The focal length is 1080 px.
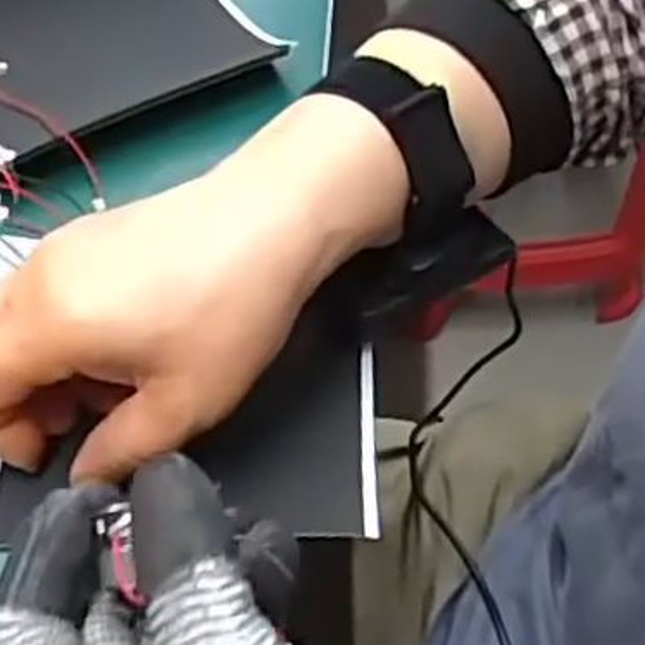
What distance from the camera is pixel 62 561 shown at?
0.288 metres

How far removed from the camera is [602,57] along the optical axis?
0.354 m

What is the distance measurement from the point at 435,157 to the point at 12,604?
17.9cm

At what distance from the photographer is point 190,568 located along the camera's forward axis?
0.258 meters

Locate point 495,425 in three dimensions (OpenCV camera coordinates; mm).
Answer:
(88, 51, 557)

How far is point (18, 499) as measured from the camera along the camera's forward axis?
0.360 meters

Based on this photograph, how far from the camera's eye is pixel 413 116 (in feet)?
1.095

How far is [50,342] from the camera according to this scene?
0.314m

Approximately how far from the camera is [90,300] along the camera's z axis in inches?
12.39

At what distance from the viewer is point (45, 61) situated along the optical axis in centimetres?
44.5

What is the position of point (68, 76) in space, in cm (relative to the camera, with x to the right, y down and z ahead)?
(-10.6, -10.2, 44.0)

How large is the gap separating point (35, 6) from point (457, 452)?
0.291 meters

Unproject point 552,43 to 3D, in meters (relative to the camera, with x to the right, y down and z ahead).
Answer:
(0.076, -0.092, 0.348)

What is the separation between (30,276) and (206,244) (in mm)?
55

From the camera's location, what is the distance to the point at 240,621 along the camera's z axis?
25.2 centimetres
